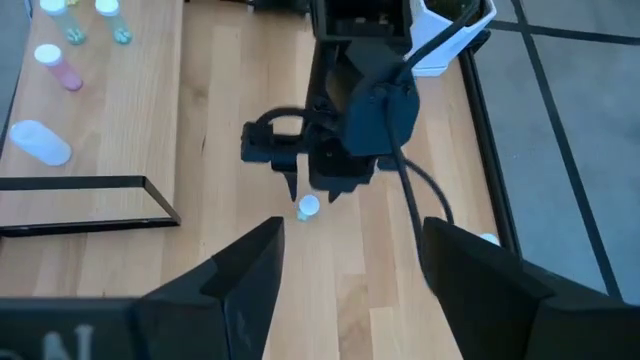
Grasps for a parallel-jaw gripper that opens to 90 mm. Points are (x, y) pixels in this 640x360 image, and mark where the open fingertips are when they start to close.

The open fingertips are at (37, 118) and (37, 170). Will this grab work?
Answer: Yes

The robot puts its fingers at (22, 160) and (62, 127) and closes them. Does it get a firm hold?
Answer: Yes

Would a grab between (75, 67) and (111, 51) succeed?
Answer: No

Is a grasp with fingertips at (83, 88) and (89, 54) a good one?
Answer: No

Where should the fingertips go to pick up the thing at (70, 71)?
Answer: [[42, 78], [80, 61]]

